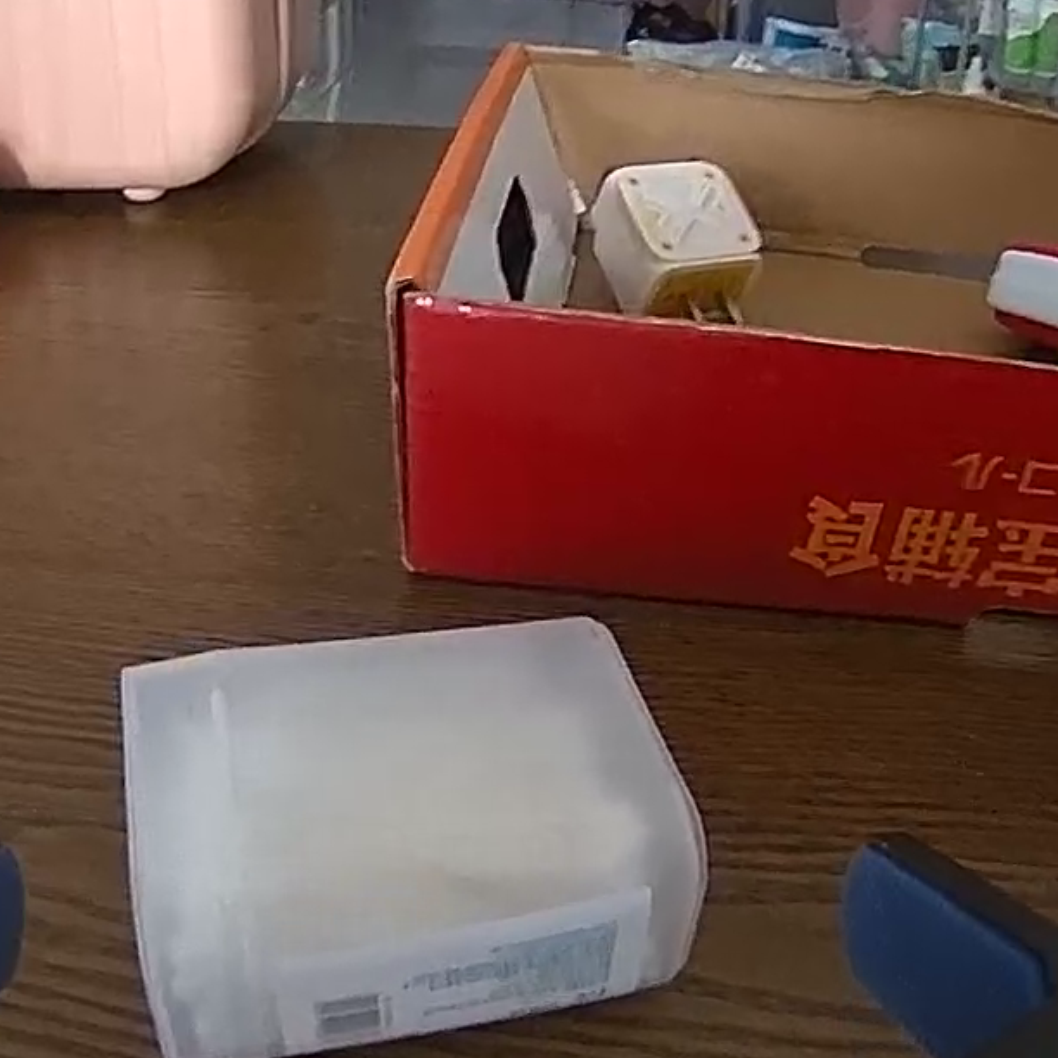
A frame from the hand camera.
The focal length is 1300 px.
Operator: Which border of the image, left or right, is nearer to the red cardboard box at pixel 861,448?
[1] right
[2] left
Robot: 1
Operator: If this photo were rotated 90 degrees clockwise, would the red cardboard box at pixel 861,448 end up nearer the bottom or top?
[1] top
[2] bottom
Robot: 2
